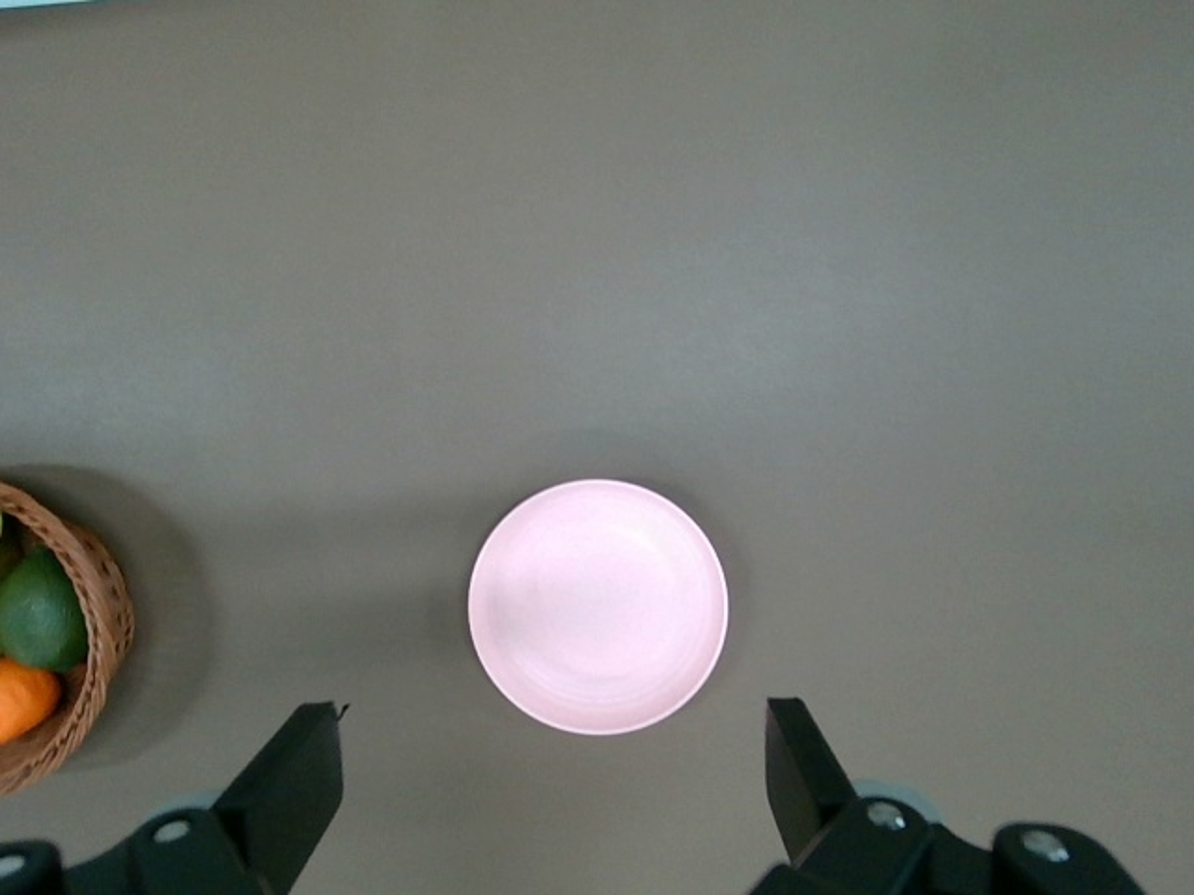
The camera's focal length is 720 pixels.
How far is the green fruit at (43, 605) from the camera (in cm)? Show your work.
Real span ≈ 8.5 cm
Opposite edges: (43, 549), (43, 668)
Span in pixels = 668 - 549 = 119 px
Depth = focal length · real span / span in pixels = 720 · 8.5 / 119 = 51.4 cm
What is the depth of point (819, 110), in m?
0.55
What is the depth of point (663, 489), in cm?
56.7
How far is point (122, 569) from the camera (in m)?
0.58
